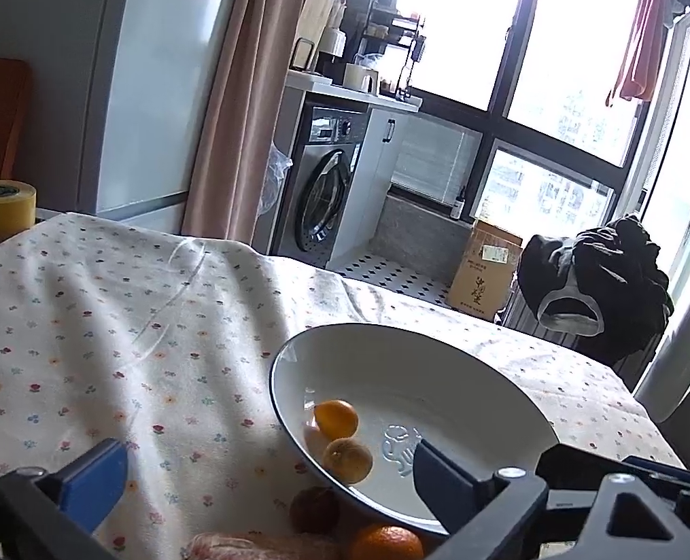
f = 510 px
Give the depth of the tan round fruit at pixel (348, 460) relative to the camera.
Depth: 0.27 meters.
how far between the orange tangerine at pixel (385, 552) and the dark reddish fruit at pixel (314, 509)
Somewhere around 0.05 meters.
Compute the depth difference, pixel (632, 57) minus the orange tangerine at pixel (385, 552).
1.54 meters, approximately.
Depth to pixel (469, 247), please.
It's roughly 2.46 meters from the lens.
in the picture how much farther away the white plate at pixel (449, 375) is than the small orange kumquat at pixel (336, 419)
I'd say 0.09 meters.
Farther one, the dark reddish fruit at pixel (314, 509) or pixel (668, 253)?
Looks like pixel (668, 253).
